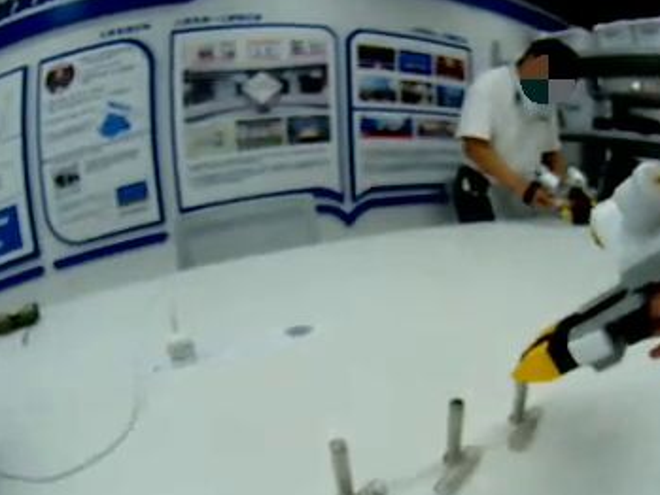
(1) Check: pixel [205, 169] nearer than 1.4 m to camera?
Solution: nope
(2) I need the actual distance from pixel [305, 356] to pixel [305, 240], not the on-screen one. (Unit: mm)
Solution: 743 mm
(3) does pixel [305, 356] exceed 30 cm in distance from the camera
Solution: yep
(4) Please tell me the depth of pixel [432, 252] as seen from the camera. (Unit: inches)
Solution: 39.4 in
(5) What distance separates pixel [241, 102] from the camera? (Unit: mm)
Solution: 2130 mm
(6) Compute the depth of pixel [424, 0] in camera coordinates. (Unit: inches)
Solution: 94.9 in
